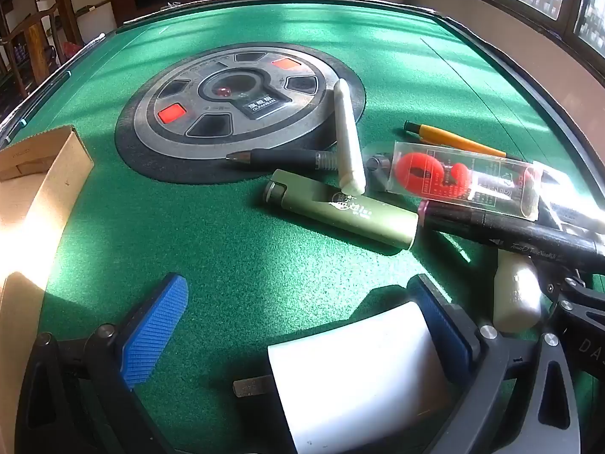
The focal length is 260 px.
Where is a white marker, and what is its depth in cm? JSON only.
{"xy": [352, 173], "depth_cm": 12.2}
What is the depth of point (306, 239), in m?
0.129
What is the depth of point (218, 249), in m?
0.125
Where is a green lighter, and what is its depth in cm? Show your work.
Pixel: (368, 217)
Endpoints: (267, 184), (415, 233)
Span in pixels = √((415 − 267)² + (233 − 184)²) = 156 px
Real span ≈ 7.8 cm
Distance from the camera = focal length × real span / span in pixels = 260 × 7.8 / 156 = 13.0 cm
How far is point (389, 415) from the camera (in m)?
0.057
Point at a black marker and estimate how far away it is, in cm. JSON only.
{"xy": [515, 235], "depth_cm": 9.4}
